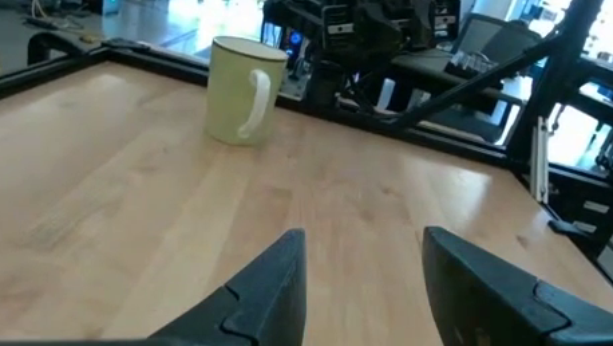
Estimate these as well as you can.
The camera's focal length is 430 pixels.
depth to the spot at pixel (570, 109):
77.6 centimetres
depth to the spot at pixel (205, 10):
445.0 centimetres
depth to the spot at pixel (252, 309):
6.6 centimetres
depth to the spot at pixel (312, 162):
56.6 centimetres
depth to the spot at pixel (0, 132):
44.0 centimetres
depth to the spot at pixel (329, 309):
32.8 centimetres
